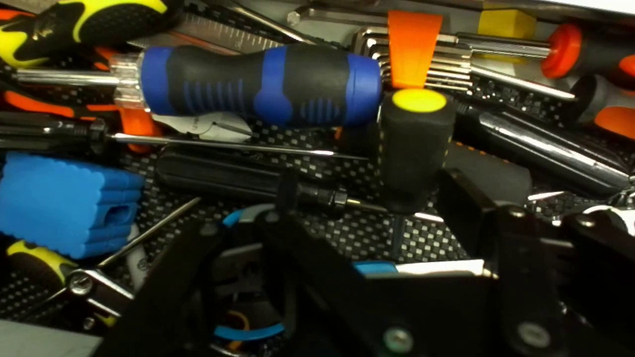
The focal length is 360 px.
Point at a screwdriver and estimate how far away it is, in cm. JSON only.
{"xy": [300, 85], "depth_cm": 19.7}
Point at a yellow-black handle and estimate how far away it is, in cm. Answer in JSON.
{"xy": [45, 267], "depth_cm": 24.8}
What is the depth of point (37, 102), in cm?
24.2
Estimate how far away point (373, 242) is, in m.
0.27
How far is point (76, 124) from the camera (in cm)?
23.7
